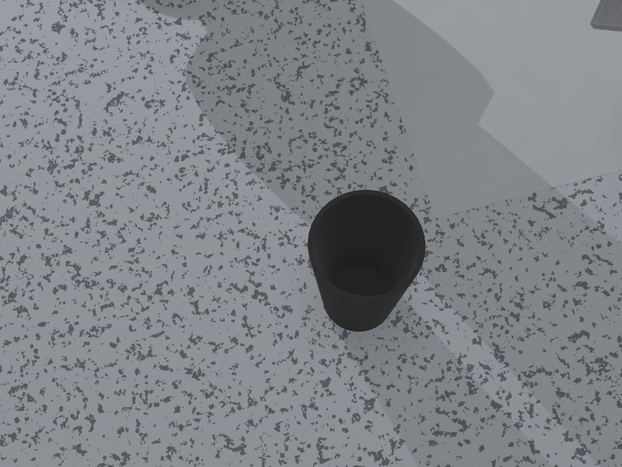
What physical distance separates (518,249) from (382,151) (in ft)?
0.391

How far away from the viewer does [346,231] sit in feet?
2.208

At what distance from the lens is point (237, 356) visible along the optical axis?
2.323 feet

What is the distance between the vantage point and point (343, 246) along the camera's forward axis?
691mm

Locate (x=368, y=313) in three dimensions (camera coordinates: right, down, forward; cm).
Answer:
(3.6, 4.9, 64.8)

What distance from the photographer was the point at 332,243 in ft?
2.214

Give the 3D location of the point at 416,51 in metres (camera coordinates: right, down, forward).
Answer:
(0.079, -0.136, 0.788)

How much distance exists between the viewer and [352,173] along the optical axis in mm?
754

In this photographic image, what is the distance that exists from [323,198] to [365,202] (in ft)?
0.357

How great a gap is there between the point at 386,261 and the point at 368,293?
31 millimetres

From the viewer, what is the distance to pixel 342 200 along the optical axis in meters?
0.632

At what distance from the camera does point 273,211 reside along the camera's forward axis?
74.4cm

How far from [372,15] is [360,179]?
0.441 feet

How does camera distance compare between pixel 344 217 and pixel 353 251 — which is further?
pixel 353 251

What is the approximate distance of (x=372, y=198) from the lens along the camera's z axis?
635 mm

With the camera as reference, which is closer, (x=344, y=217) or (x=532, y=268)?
(x=344, y=217)

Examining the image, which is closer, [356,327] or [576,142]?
[356,327]
